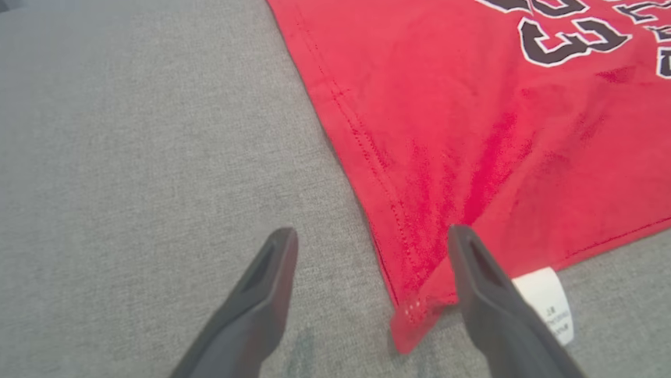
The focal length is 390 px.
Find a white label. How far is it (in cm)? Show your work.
Location: (537, 285)
Edges: (530, 272), (573, 337)
Size in the image = √((573 − 530)² + (337 − 272)²) = 78 px
True size ≈ 3.2 cm
Depth = focal length × true size / size in the image = 390 × 3.2 / 78 = 16.0 cm
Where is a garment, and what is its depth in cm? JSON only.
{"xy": [569, 74], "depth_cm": 22.2}
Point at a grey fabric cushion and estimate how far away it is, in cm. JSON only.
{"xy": [104, 144], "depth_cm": 20.3}
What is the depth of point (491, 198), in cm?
18.1
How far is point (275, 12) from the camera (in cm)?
27.1
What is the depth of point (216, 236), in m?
0.173
